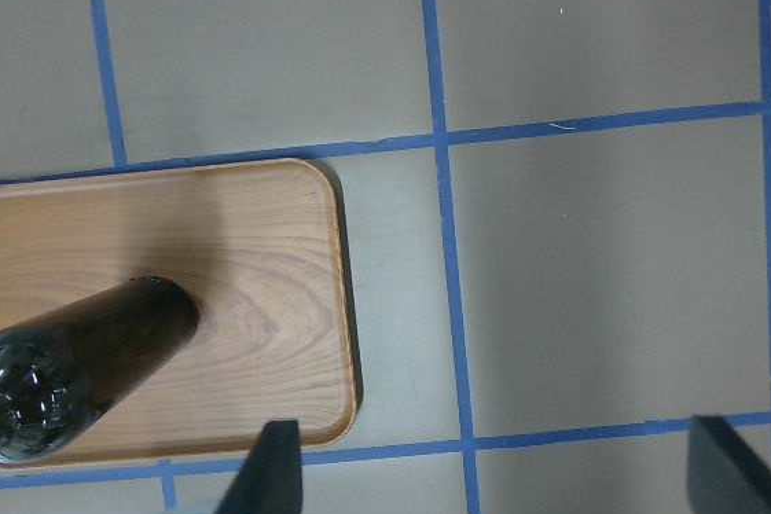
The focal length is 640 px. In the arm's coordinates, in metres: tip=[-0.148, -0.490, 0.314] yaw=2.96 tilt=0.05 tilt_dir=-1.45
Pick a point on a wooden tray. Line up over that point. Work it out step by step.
Wooden tray: at (242, 234)
Where the gripper would land: (467, 252)
Gap right in the image ≈ -0.171 m
Gap up in the image ≈ 0.017 m
Image right, in the arm's axes = (cos(yaw), sin(yaw)) = (cos(2.96), sin(2.96)) = (-0.984, 0.181)
Image up, in the arm's axes = (-sin(yaw), cos(yaw)) = (-0.181, -0.984)
Move = gap right · image right + gap up · image up = -0.171 · (-0.984, 0.181) + 0.017 · (-0.181, -0.984) = (0.165, -0.048) m
Target = tip + move = (-0.148, -0.490) + (0.165, -0.048) = (0.017, -0.538) m
Distance to move = √(0.165² + (-0.048)²) = 0.172 m
Lined up before the move (within 0.02 m)? 0.172 ≥ 0.02, so no
